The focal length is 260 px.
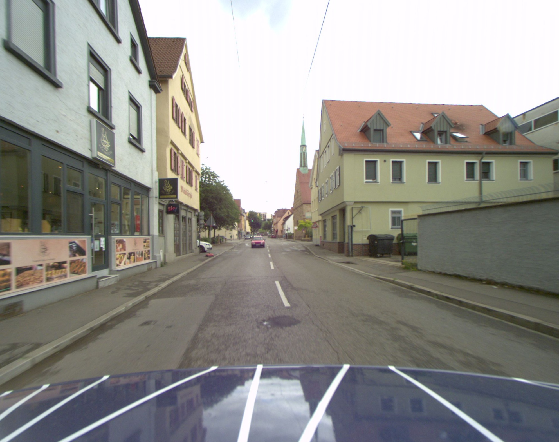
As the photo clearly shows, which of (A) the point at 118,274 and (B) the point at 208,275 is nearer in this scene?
(A) the point at 118,274

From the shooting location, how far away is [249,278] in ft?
31.5

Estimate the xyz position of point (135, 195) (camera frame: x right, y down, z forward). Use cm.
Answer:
(-597, -104, 1018)

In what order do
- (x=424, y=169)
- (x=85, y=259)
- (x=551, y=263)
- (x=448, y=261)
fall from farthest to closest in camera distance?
(x=424, y=169), (x=448, y=261), (x=85, y=259), (x=551, y=263)

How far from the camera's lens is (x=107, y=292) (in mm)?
6887

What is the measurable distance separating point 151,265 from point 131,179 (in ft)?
12.0

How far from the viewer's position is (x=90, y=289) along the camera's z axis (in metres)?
6.45

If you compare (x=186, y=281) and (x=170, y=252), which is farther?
(x=170, y=252)

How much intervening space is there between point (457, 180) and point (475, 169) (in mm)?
1693

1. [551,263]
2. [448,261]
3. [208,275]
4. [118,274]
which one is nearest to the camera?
[551,263]

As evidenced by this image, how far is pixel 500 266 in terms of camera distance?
7.07 metres

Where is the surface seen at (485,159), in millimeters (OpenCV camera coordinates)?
(13698, -4062, 18622)

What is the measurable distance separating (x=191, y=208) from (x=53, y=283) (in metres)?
13.0

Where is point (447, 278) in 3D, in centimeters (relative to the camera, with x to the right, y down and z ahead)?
(545, 192, 878)

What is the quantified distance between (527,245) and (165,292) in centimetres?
956

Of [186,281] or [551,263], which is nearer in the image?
[551,263]

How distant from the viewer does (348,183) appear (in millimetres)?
17030

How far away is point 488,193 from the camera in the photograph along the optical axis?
1850 centimetres

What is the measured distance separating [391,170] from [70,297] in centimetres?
1773

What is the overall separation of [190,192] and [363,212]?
11700 millimetres

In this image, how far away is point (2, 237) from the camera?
4450 millimetres

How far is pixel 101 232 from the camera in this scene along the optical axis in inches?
296

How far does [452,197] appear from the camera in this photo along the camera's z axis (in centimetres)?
1815
